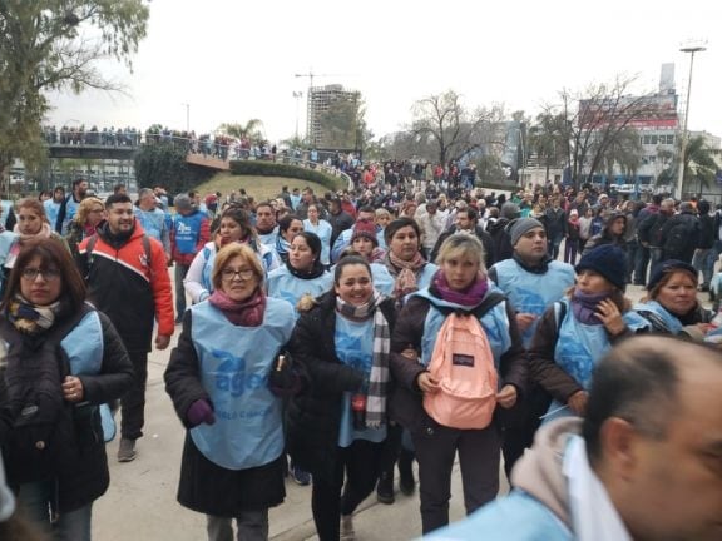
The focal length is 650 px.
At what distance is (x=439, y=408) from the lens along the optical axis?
3204mm

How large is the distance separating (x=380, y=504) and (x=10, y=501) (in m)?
3.24

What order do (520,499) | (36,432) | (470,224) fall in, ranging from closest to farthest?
(520,499)
(36,432)
(470,224)

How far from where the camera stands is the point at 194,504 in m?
3.04

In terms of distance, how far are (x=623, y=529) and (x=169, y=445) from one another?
437 centimetres

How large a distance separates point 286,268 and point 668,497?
3700 mm

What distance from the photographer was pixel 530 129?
161ft

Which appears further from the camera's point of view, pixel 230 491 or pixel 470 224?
pixel 470 224

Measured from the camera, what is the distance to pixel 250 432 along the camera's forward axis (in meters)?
3.07

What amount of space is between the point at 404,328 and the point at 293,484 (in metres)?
1.68

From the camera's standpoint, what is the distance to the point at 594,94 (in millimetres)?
40975

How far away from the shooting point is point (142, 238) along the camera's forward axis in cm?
482

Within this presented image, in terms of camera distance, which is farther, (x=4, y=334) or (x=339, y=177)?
(x=339, y=177)

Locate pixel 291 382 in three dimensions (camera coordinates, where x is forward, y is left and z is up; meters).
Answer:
(3.12, 0.34, -0.54)

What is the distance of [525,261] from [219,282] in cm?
232

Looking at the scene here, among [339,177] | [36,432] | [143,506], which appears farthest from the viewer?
[339,177]

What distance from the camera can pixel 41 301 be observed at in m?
2.81

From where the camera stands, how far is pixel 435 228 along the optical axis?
12.7 meters

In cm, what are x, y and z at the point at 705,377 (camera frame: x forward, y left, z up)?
(115, -59, -18)

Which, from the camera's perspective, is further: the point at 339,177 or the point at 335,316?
the point at 339,177

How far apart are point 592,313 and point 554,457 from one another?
2.37 metres

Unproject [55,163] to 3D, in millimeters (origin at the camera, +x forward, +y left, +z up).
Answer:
(58235, 28177, 9902)

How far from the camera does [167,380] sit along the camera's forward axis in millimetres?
3029
